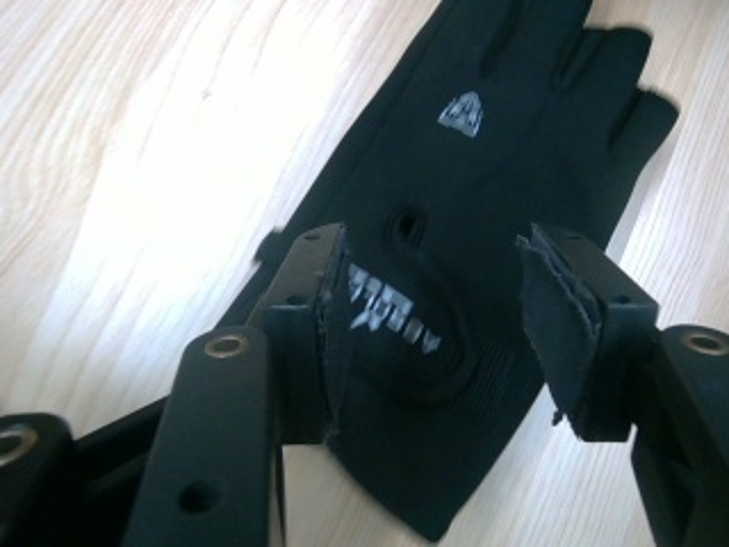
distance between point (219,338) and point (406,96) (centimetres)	14
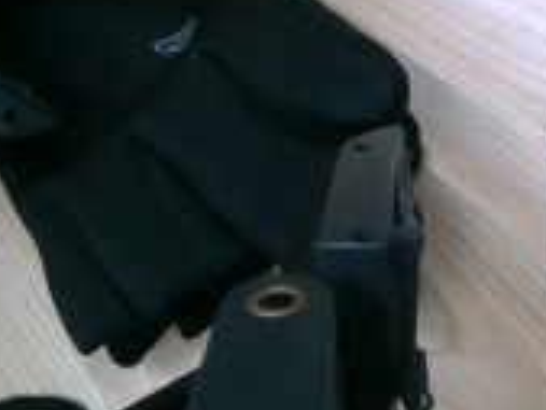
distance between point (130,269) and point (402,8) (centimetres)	10
